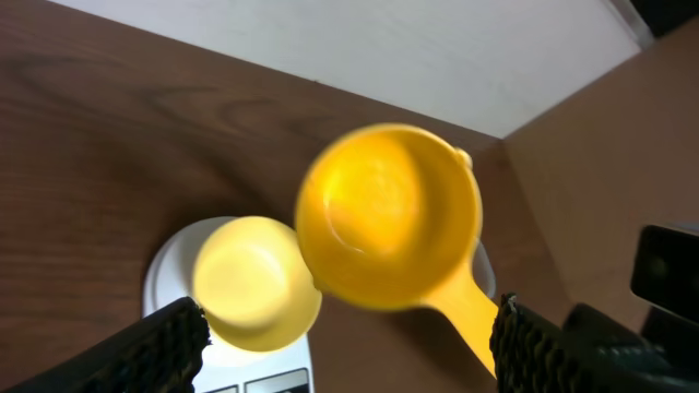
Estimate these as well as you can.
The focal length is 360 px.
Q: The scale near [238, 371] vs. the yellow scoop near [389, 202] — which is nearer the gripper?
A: yellow scoop
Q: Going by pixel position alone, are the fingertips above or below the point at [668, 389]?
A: above
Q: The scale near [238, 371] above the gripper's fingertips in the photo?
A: no
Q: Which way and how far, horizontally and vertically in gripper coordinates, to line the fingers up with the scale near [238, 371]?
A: left by 10.3 cm, down by 21.1 cm
